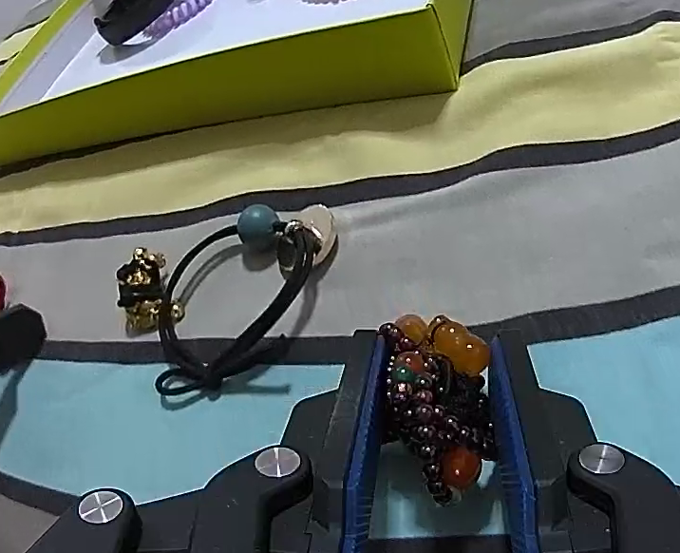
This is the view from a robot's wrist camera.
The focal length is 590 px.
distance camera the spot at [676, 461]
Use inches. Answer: The depth is 3.8in.
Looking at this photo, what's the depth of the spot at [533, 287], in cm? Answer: Close to 13.2cm.
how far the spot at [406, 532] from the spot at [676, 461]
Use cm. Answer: Straight line: 5.6cm.
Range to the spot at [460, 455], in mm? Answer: Close to 104mm.
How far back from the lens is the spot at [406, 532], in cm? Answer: That's 11.3cm.
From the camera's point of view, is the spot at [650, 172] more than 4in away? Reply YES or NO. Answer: YES
